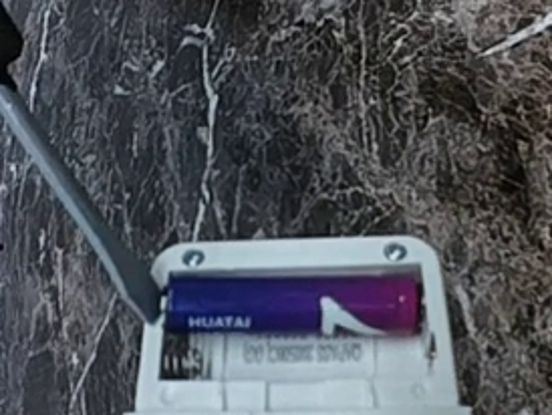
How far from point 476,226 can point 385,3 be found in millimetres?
103

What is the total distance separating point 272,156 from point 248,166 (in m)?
0.017

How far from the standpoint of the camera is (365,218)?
25.5 cm

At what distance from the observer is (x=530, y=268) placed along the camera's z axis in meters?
0.201

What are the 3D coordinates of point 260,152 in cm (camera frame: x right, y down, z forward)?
(-0.7, -2.5, 31.0)

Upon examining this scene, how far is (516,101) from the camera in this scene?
0.215 metres

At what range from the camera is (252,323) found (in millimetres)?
115

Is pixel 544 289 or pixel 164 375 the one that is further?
pixel 544 289

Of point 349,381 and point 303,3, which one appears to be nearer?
point 349,381

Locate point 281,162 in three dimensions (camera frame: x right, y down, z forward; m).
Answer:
(0.002, -0.019, 0.298)

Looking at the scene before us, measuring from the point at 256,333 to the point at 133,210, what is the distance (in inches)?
10.98

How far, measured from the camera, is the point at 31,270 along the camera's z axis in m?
0.482

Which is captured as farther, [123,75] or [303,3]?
[123,75]

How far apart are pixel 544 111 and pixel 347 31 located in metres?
0.102

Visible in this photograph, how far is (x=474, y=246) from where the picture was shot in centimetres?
21.8

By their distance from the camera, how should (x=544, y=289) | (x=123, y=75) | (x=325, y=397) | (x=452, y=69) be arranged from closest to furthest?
(x=325, y=397) → (x=544, y=289) → (x=452, y=69) → (x=123, y=75)

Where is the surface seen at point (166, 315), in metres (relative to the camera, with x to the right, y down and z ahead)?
(-0.019, 0.018, 0.117)

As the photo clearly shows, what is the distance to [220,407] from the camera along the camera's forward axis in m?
0.103

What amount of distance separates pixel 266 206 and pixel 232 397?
0.196m

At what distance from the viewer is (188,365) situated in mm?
114

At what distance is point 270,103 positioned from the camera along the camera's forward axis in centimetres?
31.0

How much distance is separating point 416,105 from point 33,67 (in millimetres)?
421

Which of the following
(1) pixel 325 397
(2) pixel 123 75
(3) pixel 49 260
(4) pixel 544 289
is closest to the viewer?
(1) pixel 325 397
